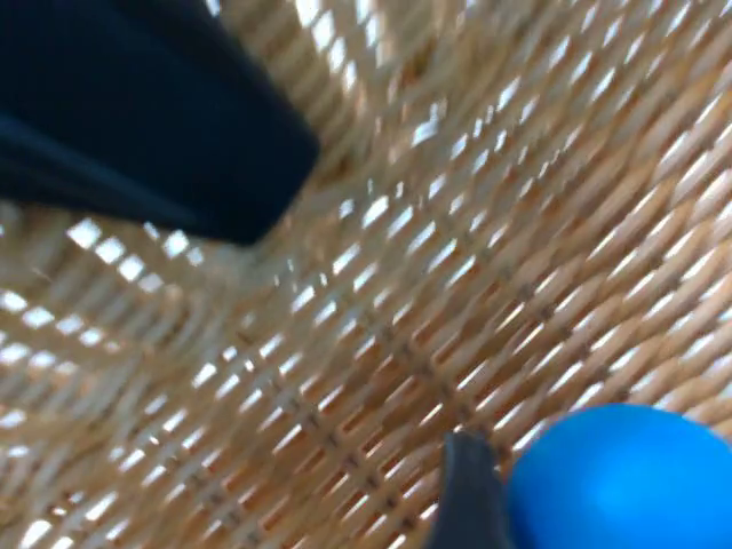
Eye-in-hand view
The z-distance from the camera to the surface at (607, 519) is 108 millimetres.
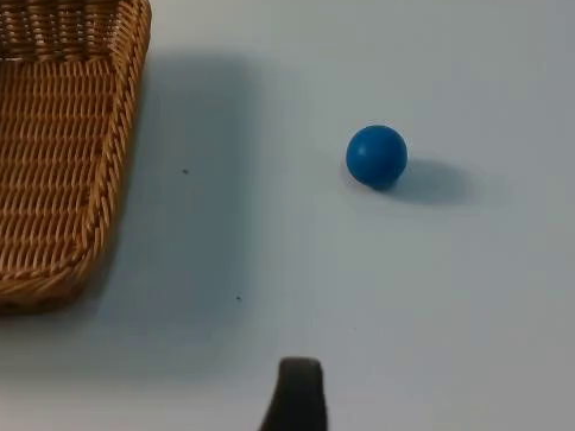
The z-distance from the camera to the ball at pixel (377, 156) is 498 millimetres.
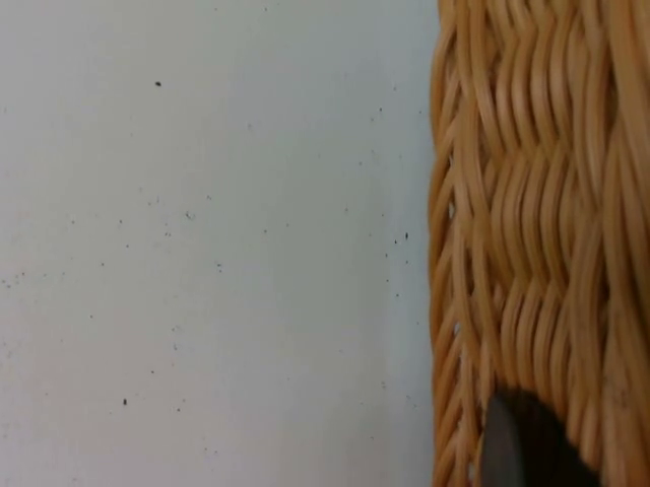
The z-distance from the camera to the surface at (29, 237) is 188 millimetres.
